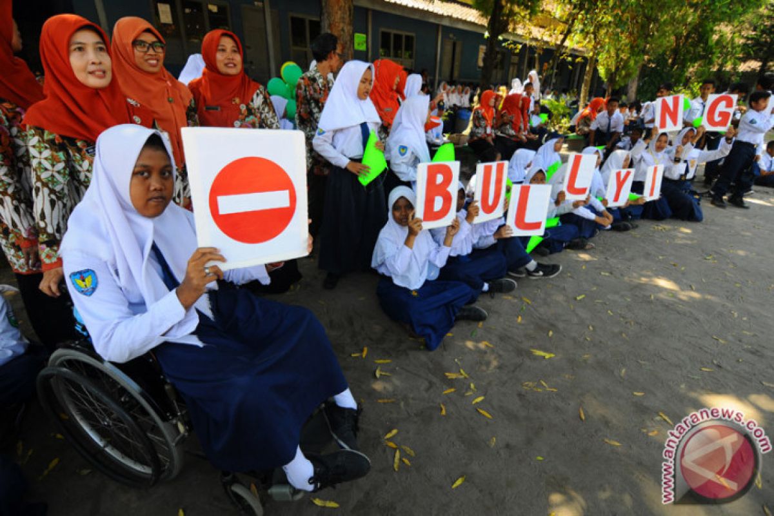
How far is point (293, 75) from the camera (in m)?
5.42
